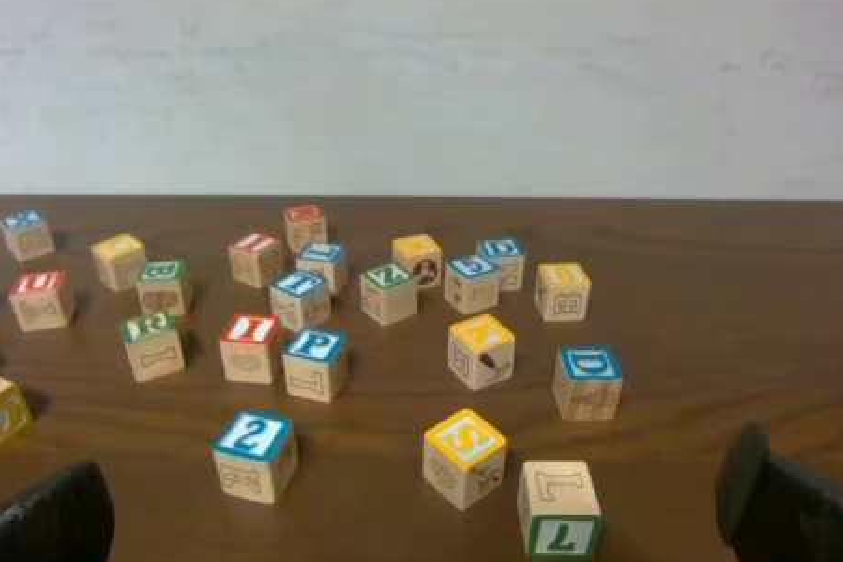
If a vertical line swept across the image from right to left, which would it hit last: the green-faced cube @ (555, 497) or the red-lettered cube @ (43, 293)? The red-lettered cube
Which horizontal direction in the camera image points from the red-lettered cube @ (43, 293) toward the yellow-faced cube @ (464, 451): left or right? Right
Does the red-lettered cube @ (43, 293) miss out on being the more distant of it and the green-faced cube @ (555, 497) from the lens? No
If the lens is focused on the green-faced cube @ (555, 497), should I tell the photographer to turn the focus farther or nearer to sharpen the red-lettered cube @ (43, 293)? Farther
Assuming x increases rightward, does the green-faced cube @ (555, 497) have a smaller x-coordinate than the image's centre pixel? No
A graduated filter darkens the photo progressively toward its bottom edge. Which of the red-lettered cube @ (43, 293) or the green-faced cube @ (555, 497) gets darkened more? The green-faced cube
